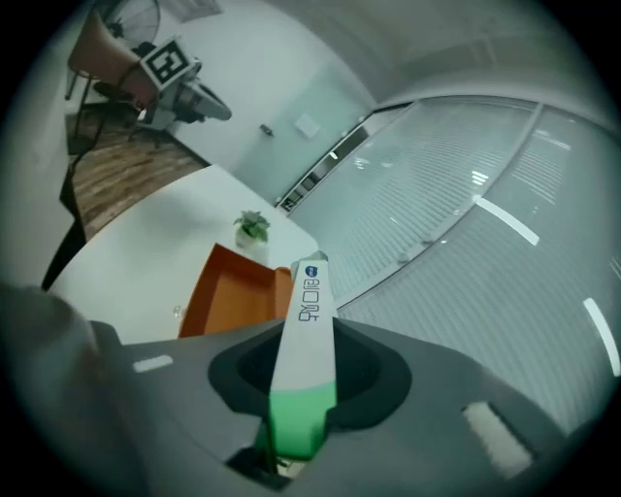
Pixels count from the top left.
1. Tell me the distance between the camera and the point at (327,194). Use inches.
41
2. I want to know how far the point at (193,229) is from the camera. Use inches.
11
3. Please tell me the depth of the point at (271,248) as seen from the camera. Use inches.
17
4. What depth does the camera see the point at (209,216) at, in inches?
13
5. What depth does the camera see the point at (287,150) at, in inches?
68
